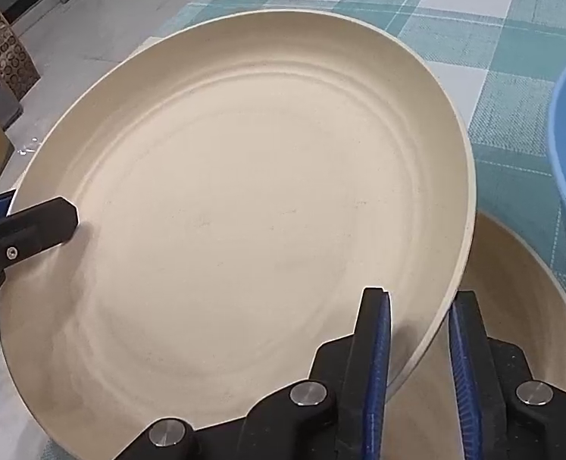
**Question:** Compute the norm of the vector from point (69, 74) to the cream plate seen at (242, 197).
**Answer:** around 164.0 centimeters

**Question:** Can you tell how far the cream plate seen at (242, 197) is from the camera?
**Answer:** around 18.4 centimeters

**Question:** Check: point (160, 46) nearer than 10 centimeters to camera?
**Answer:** no

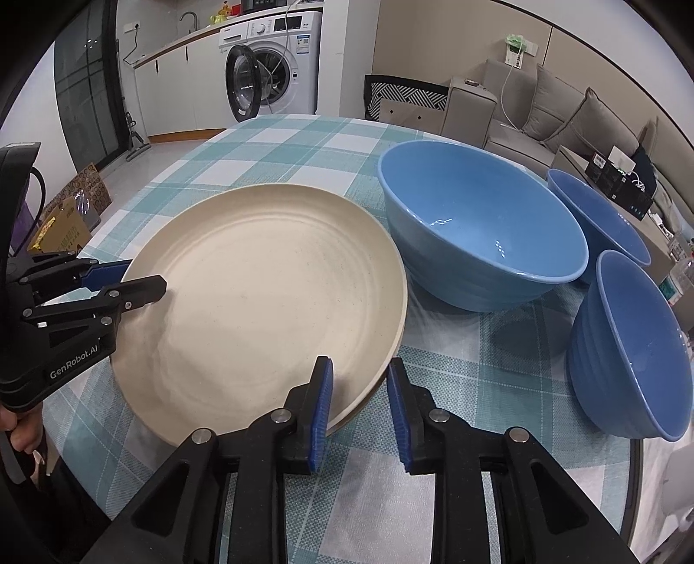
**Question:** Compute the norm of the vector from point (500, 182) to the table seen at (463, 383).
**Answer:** around 18.9 centimeters

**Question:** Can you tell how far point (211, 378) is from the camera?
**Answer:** around 14.1 centimeters

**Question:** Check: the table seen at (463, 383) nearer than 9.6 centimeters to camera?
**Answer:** no

